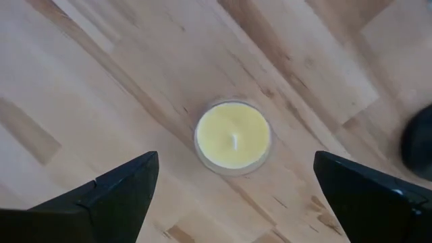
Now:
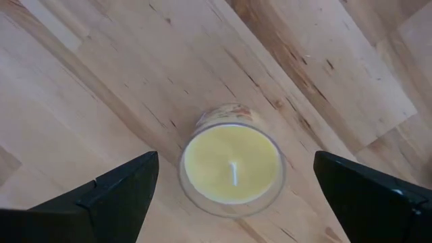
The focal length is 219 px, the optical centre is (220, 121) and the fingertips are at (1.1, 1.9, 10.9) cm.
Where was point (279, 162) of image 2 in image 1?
[269, 135]
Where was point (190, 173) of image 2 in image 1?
[201, 144]
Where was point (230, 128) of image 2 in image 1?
[231, 106]
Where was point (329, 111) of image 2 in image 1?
[310, 97]
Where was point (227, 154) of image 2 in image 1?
[229, 128]
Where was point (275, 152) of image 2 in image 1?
[267, 126]
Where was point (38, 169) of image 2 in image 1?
[75, 150]
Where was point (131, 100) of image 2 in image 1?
[153, 92]
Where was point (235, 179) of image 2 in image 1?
[235, 147]
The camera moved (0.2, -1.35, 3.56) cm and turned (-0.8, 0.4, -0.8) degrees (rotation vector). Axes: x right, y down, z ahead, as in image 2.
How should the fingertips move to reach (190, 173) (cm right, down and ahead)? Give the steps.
Match in image 1: (201, 144)
Lens distortion: small
Corrected for the turn = (201, 144) rotated by (0.8, -0.4, 0.8) degrees = (199, 141)
Shift in y = 141 - 173 = -32 px
Pixels from centre = 141 - 121 = 20 px
Depth = (focal length * move down - pixels from centre * move ahead) / shift = (219 * (-1.35) - 20 * 3.56) / (-32) = (-295.65 - 71.2) / (-32) = -366.85 / (-32) = 11.5 cm
Right of the camera = (x - centre x) * depth / focal length = (190 - 220) * 11.5 / 219 = -1.6 cm
Down from the camera = (y - centre y) * depth / focal length = (173 - 121) * 11.5 / 219 = 2.7 cm
From the fingertips = (right, down, depth) - fingertips = (-1.6, 2.7, 11.5) - (1.1, 1.9, 10.9) = (-2.7, 0.8, 0.6) cm
Between the fingers? maybe
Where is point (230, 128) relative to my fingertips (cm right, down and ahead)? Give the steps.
Match in image 1: (231, 106)
Lens distortion: small
Corrected for the turn = (231, 106) rotated by (0.8, -0.4, 0.8) degrees = (230, 103)
Shift in y = 103 - 128 = -25 px
Pixels from centre = 103 - 121 = -18 px
Depth = (focal length * move down - pixels from centre * move ahead) / shift = (219 * (-1.35) - (-18) * 3.56) / (-25) = (-295.65 - (-64.08)) / (-25) = -231.57 / (-25) = 9.3 cm
Right of the camera = (x - centre x) * depth / focal length = (230 - 220) * 9.3 / 219 = 0.4 cm
Down from the camera = (y - centre y) * depth / focal length = (128 - 121) * 9.3 / 219 = 0.3 cm
From the fingertips = (right, down, depth) - fingertips = (0.4, 0.3, 9.3) - (1.1, 1.9, 10.9) = (-0.7, -1.6, -1.6) cm
Between the fingers? no
